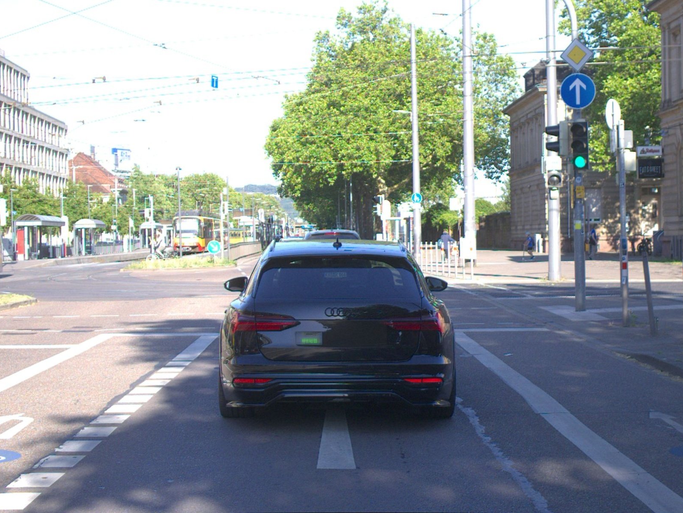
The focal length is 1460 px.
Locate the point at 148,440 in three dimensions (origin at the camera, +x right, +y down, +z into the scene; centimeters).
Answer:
(-141, 134, 1069)

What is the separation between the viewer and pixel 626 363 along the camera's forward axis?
54.1ft

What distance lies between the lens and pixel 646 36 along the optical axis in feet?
246

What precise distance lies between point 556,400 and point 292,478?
14.5 ft

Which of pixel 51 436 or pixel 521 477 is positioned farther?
pixel 51 436

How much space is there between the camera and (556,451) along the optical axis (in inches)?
403

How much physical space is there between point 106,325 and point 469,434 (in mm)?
13948

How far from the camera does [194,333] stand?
849 inches

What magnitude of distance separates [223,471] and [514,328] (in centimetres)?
1311

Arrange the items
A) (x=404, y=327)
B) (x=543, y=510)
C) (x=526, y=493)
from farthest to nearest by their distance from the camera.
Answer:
(x=404, y=327), (x=526, y=493), (x=543, y=510)

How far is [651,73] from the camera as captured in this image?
79.1 m

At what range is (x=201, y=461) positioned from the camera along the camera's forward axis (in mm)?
9889

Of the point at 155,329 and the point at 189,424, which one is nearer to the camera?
the point at 189,424

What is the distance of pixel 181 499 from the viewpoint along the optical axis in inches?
333

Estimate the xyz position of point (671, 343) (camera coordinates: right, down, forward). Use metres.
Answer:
(4.15, 1.09, 18.33)

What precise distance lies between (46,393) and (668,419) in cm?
574

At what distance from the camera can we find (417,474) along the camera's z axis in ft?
30.6

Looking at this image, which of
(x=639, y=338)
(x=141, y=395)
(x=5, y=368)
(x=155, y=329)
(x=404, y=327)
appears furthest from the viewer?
(x=155, y=329)

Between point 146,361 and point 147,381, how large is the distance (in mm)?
2258

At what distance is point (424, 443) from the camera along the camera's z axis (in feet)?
34.8

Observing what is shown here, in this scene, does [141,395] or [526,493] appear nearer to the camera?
[526,493]

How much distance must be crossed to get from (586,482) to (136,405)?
5123 mm

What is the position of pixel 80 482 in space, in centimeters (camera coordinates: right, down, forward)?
(-160, 138, 899)
